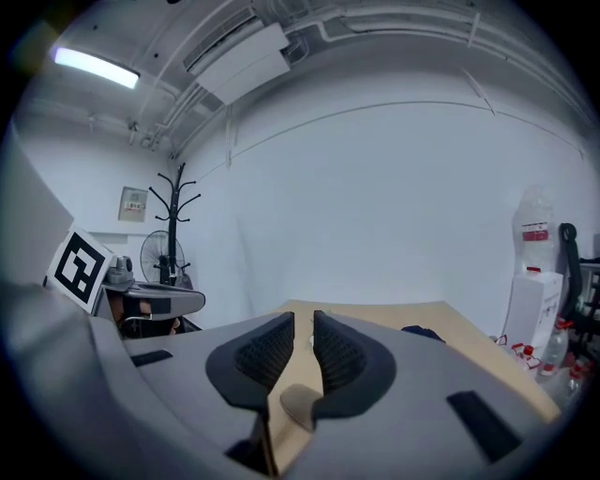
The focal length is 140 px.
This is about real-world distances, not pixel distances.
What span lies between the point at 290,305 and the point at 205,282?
4.350 feet

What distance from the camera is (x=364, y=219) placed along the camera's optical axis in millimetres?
878

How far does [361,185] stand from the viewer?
894 mm

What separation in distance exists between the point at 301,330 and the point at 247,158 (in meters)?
1.62

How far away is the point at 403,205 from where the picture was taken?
778 millimetres

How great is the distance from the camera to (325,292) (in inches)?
37.59

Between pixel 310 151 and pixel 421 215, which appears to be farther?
pixel 310 151

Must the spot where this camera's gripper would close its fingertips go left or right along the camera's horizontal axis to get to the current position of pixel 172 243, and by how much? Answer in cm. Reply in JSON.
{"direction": "left", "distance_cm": 92.9}

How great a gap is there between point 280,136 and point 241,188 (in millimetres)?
660

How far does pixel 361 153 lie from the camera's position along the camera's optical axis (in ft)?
2.94

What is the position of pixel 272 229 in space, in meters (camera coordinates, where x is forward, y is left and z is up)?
(1.165, 0.252, 0.098)

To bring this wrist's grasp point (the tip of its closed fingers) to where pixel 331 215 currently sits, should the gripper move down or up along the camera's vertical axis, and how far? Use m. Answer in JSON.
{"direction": "up", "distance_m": 0.233}

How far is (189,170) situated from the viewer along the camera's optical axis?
1970 mm

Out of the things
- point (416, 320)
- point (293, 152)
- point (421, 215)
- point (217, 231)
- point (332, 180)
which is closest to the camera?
point (416, 320)

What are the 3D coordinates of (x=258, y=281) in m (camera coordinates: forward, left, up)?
(1.217, 0.397, -0.366)

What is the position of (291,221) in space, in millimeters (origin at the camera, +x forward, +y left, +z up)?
(1096, 89, 150)

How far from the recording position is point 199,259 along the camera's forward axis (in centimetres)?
165.0

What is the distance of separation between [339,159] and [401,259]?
816 millimetres

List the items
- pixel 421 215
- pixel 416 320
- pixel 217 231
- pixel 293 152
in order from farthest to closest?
pixel 217 231 > pixel 293 152 > pixel 421 215 > pixel 416 320

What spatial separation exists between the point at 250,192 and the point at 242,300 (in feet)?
3.51

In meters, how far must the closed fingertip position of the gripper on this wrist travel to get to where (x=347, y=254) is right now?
0.86

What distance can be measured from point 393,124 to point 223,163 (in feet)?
6.05

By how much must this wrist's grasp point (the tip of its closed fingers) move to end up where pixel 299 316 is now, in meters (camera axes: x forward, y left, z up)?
(0.646, 0.010, -0.377)

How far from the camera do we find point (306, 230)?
3.411 ft

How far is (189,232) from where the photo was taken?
5.917ft

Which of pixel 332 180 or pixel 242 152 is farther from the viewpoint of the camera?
pixel 242 152

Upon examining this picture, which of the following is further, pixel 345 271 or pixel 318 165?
pixel 318 165
